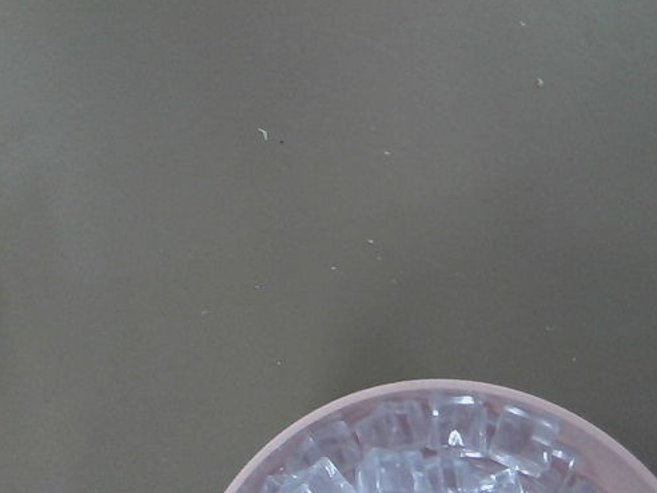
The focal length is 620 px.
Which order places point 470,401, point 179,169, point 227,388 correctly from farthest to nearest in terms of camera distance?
point 179,169
point 227,388
point 470,401

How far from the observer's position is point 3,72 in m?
0.367

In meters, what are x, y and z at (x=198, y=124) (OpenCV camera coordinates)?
(-0.074, -0.069, 0.355)

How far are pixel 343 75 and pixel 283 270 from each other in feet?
0.379

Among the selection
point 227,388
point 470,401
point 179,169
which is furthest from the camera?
point 179,169

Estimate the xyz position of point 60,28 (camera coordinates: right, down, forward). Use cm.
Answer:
(-15.8, -12.8, 37.0)

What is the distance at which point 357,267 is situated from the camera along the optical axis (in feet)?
1.105

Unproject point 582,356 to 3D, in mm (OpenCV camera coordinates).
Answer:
(132, 57, 323)

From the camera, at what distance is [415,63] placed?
354mm

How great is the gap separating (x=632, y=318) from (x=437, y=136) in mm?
140

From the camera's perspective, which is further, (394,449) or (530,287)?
(530,287)

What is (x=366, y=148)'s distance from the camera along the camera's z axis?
347 mm

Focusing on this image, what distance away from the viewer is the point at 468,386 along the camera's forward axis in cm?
22.7

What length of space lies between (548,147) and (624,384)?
0.131 metres

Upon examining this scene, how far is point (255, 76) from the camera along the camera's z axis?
0.358m

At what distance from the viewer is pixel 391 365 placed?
1.072 ft

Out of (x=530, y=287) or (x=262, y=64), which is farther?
(x=262, y=64)

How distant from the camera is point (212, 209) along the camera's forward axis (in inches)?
13.64

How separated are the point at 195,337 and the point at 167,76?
0.150m

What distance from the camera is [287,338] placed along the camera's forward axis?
0.332 metres

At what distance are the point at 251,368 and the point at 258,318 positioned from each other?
27mm

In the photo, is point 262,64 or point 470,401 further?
point 262,64

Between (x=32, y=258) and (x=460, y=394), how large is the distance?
24.9 cm
